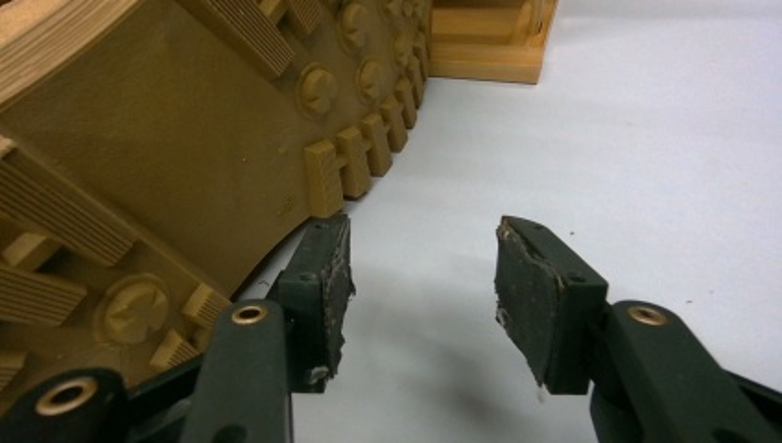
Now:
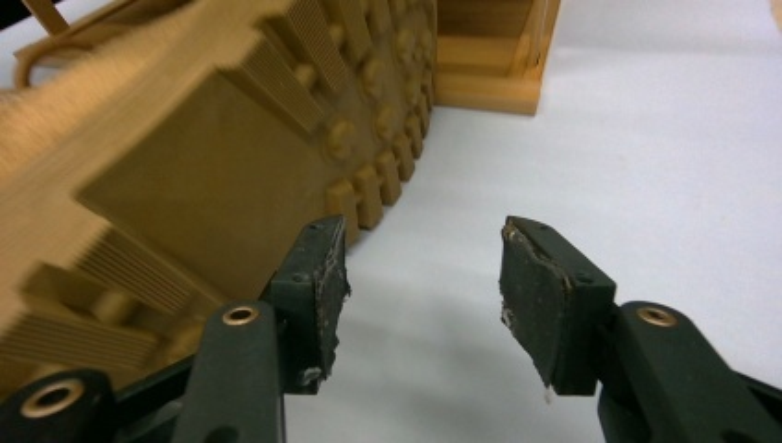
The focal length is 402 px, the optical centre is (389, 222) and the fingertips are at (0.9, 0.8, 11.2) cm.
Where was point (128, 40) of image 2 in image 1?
out of view
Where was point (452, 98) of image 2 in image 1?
[449, 68]
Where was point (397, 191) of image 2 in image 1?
[387, 161]
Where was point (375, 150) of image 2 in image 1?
[360, 110]
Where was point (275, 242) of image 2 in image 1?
[246, 202]
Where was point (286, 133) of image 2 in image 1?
[252, 75]
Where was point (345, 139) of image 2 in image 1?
[323, 90]
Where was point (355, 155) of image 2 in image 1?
[335, 112]
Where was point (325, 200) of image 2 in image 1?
[303, 160]
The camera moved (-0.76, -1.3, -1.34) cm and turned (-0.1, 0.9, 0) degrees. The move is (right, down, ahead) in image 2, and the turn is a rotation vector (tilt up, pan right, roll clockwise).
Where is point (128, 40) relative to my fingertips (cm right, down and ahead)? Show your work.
In image 1: out of view, so can't triangulate
Depth ≈ 12.0 cm
Right of the camera = (x - centre x) * depth / focal length = (128 - 389) * 12.0 / 402 = -7.8 cm
Down from the camera = (y - centre y) * depth / focal length = (40 - 222) * 12.0 / 402 = -5.4 cm
From the fingertips = (right, down, depth) - fingertips = (-7.8, -5.4, 12.0) - (0.9, 0.8, 11.2) = (-8.7, -6.2, 0.8) cm
Would closing now pinch that exact spot? no
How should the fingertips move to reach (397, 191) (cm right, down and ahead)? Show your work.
In image 1: (387, 161)
Lens distortion: small
Without the rotation = (387, 161) rotated by (0.1, -0.9, 0) degrees = (381, 160)
Parallax in y = 160 - 191 = -31 px
Pixels from centre = 160 - 222 = -62 px
Depth = (focal length * move down - pixels from centre * move ahead) / parallax = (402 * (-1.3) - (-62) * (-1.34)) / (-31) = (-522.6 - 83.08) / (-31) = -605.68 / (-31) = 19.5 cm
Right of the camera = (x - centre x) * depth / focal length = (397 - 389) * 19.5 / 402 = 0.4 cm
Down from the camera = (y - centre y) * depth / focal length = (191 - 222) * 19.5 / 402 = -1.5 cm
From the fingertips = (right, down, depth) - fingertips = (0.4, -1.5, 19.5) - (0.9, 0.8, 11.2) = (-0.5, -2.3, 8.3) cm
Would closing now pinch that exact spot? no
